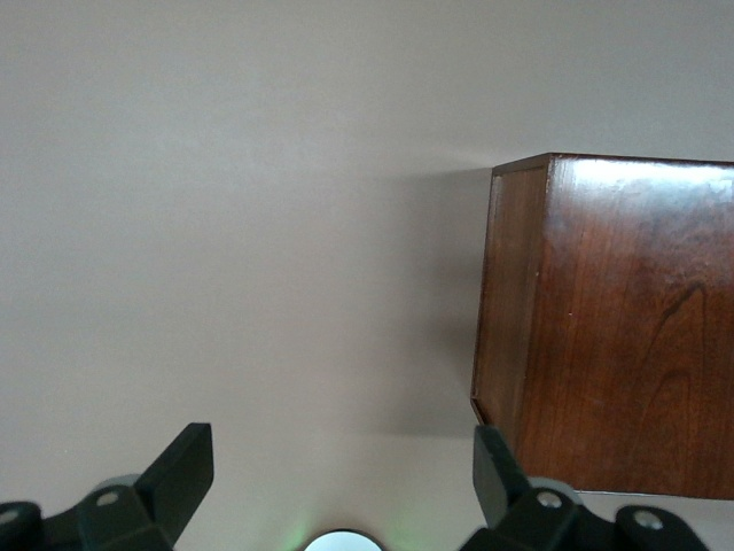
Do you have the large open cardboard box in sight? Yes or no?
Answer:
no
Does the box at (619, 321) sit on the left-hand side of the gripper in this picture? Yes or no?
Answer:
no
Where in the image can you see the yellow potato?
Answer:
No yellow potato in view, so I can't say.
